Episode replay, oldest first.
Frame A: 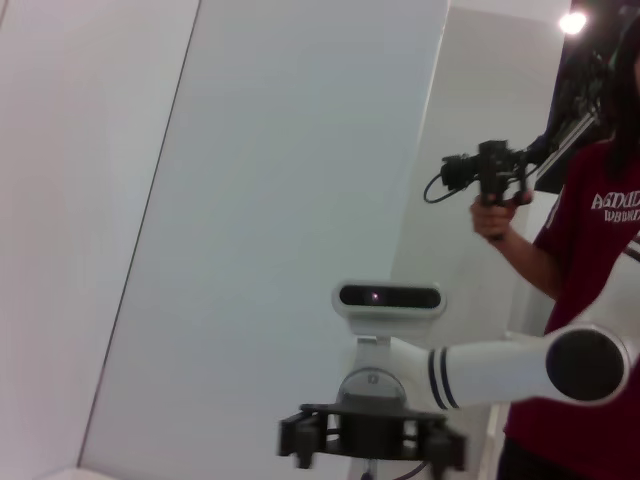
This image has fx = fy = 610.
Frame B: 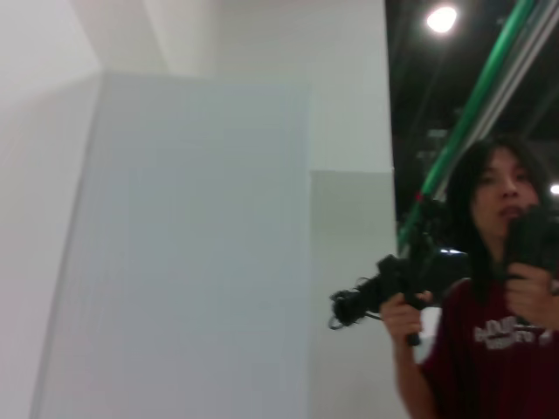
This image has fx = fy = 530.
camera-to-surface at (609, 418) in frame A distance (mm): 978
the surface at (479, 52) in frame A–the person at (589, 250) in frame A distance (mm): 1146
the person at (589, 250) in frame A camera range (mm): 1088
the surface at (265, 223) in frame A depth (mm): 947
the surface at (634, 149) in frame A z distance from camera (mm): 1070
